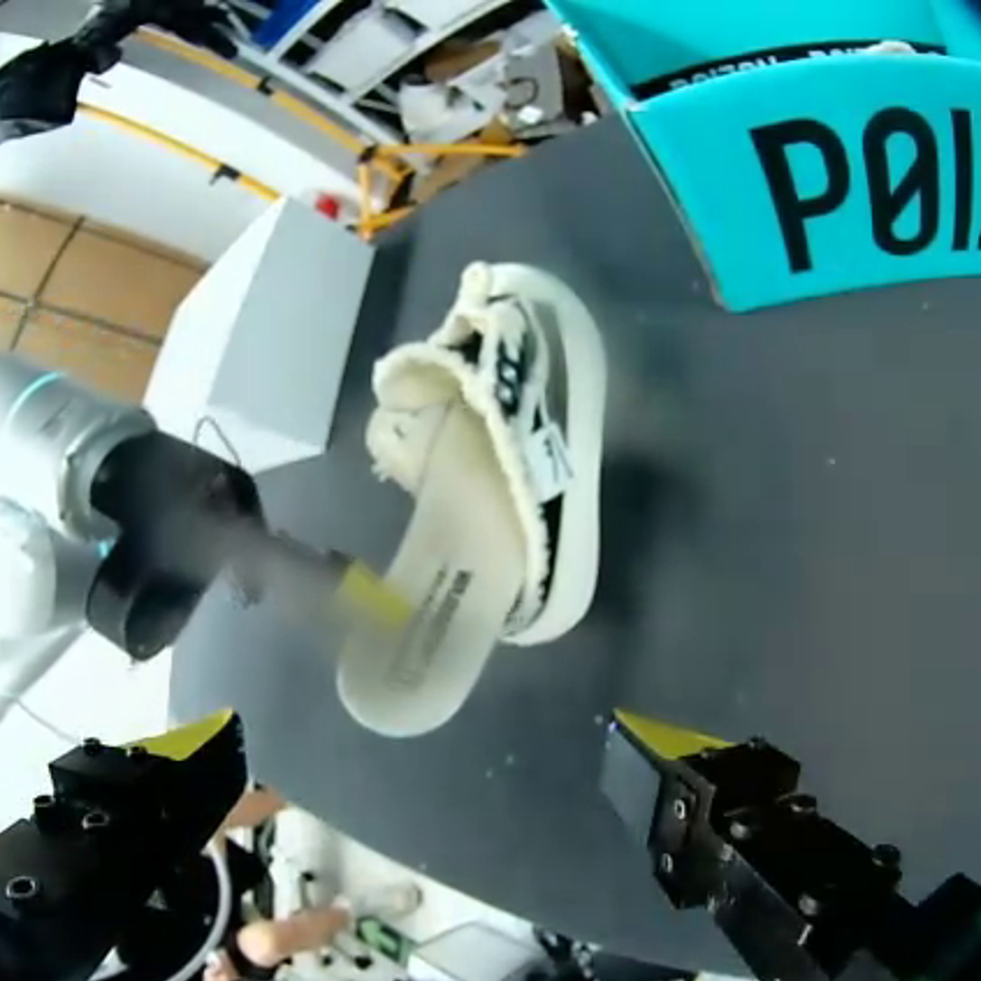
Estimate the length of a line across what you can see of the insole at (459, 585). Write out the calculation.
True span ≈ 6.1 cm
Opposite edges: (395, 558), (508, 607)
Span in pixels = √((508 - 395)² + (607 - 558)²) = 123 px
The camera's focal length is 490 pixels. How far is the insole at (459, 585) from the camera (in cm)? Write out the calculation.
Distance from the camera = focal length · true span / span in pixels = 490 · 6.1 / 123 = 24.3 cm
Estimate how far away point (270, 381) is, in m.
0.452
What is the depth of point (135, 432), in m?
0.251
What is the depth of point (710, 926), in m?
0.168
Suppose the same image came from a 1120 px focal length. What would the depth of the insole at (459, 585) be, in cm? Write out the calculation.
Distance from the camera = focal length · true span / span in pixels = 1120 · 6.1 / 123 = 55.5 cm
